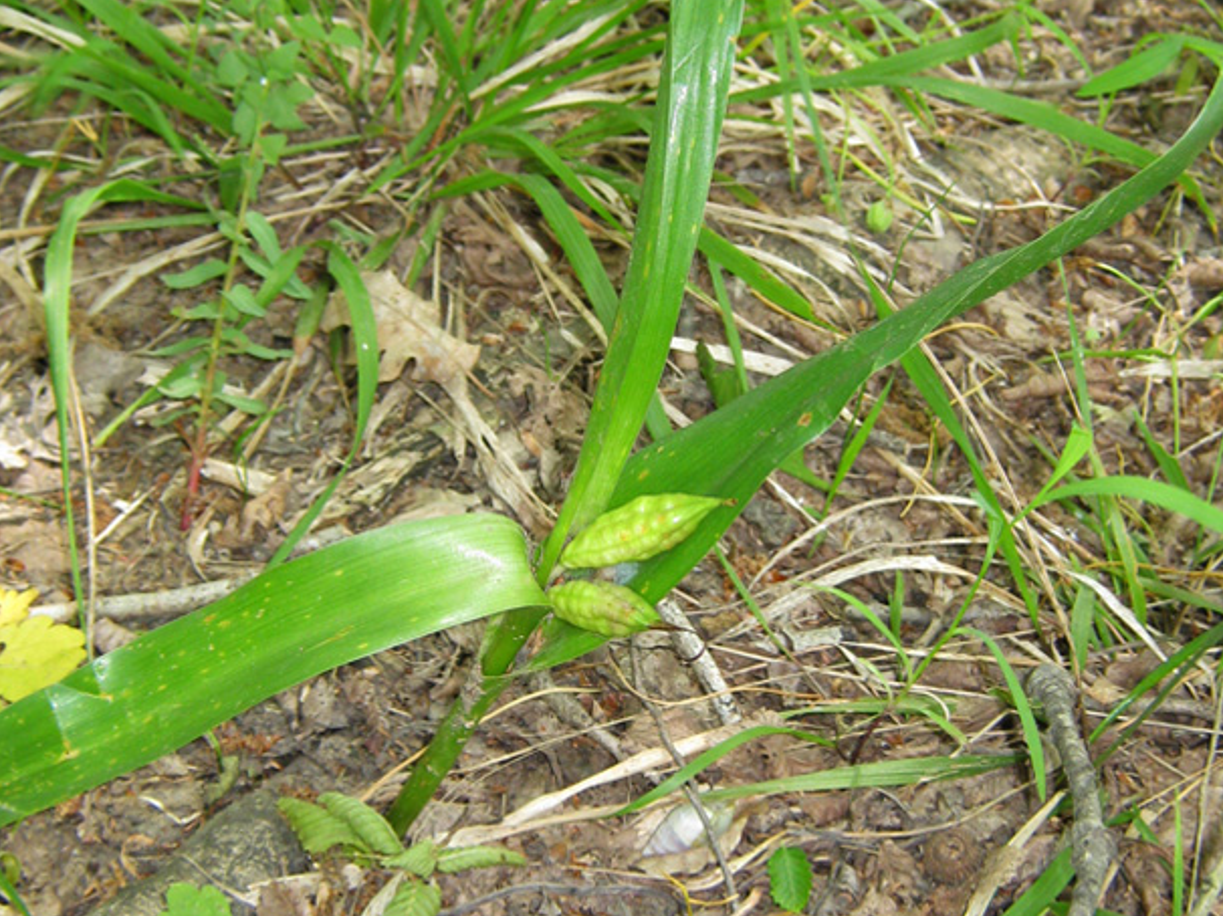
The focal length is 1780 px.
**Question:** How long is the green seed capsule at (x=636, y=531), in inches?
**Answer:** 1.3 in.

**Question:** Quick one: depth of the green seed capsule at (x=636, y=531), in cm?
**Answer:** 36.0 cm.

